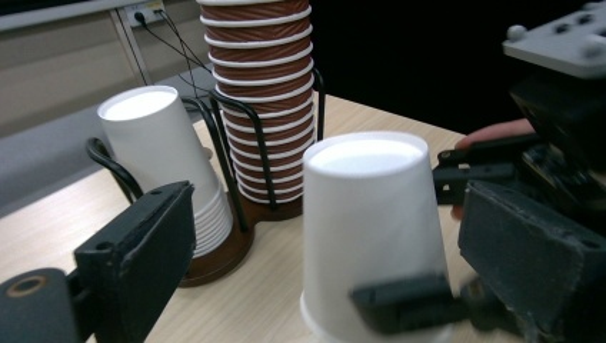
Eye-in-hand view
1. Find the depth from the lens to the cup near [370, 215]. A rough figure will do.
Approximately 12 cm.
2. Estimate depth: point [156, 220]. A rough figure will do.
7 cm, roughly.
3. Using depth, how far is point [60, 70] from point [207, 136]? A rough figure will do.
Roughly 119 cm in a straight line.
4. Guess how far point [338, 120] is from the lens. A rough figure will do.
Estimated at 46 cm.
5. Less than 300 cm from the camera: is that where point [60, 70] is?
yes
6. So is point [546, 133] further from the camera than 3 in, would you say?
yes
